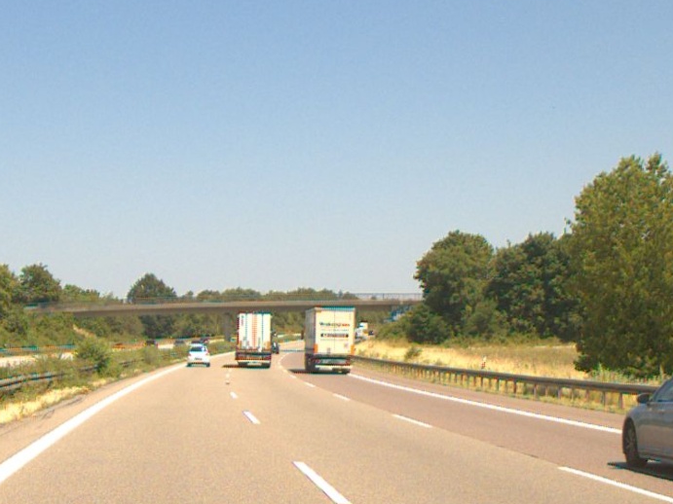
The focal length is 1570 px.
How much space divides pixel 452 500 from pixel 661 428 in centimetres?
627

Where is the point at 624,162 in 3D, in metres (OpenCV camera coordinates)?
(10.80, -3.15, 60.51)

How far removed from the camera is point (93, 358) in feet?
239

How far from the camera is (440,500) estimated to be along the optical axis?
658 inches

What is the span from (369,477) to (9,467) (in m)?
4.70

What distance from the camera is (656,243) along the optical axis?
5919cm

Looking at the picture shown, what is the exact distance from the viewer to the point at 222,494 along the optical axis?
16.8 meters

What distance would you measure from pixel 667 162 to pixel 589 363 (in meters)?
7.98

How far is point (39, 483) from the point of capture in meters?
17.7

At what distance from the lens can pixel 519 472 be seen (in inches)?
826

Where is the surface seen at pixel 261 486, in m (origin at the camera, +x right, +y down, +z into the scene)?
(-0.87, 2.58, 18.02)

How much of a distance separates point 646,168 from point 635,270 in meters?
5.99

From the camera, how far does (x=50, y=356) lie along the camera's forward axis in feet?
186

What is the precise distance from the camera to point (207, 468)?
2043 cm

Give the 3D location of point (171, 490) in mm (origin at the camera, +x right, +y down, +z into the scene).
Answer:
(-1811, 2515, 17166)

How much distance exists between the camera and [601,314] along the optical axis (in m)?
61.7

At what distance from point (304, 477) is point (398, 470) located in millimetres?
1824
